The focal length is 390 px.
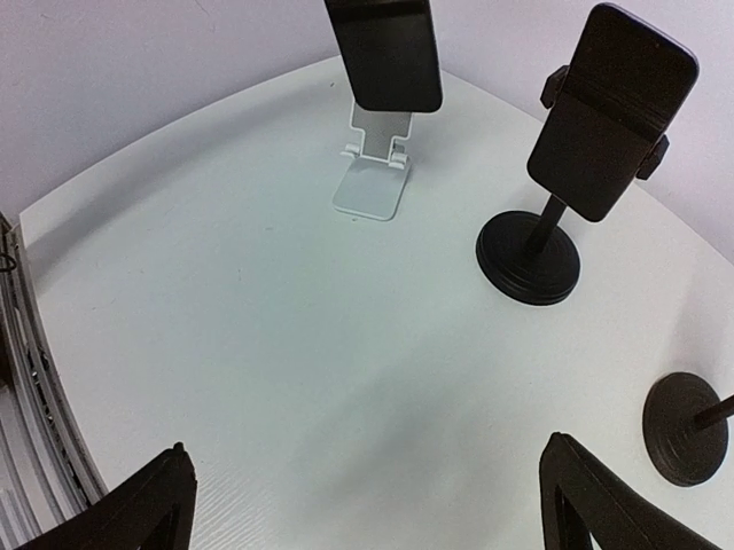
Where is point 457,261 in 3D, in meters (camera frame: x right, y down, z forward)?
(0.095, -0.013, 0.373)

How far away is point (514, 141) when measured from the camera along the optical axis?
50.4 cm

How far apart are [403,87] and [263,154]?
24.8 cm

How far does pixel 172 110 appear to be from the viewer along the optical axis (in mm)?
520

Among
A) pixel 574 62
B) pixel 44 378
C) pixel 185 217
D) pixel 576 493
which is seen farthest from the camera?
pixel 185 217

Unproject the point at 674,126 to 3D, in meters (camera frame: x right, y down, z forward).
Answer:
(0.434, -0.205, 0.394)

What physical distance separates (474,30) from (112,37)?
0.55 metres

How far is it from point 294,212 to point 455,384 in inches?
9.30

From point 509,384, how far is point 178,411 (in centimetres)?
26.9

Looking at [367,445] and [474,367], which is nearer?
[367,445]

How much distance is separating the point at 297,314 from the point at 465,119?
0.38 m

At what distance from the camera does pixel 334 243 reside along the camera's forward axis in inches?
15.07

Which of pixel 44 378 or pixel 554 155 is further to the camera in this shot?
pixel 44 378

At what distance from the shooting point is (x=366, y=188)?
0.42 meters

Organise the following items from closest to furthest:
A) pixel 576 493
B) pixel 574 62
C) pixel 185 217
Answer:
pixel 576 493 < pixel 574 62 < pixel 185 217

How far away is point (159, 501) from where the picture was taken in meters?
0.07

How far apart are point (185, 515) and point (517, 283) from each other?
12.97 inches

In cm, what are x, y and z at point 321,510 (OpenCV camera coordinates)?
(-2.6, 16.4, 24.2)

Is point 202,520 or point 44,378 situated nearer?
point 202,520

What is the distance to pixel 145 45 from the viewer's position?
1.380 feet

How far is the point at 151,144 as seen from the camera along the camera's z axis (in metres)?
0.48

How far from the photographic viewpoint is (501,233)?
378mm

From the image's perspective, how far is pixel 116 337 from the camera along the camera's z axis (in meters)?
0.31
